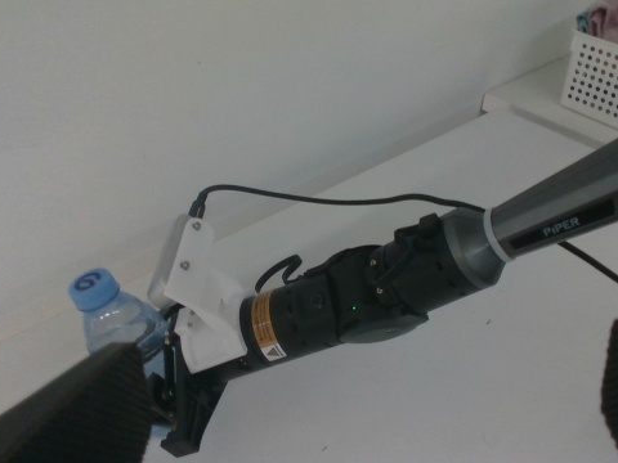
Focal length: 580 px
Along the tool's pointing axis, how far past the tip is the bottle seen at (110, 319)? A rough figure will do. 10 in more.
Is the bottle seen at (110, 319) to the gripper's left or to its right? Hmm, left.
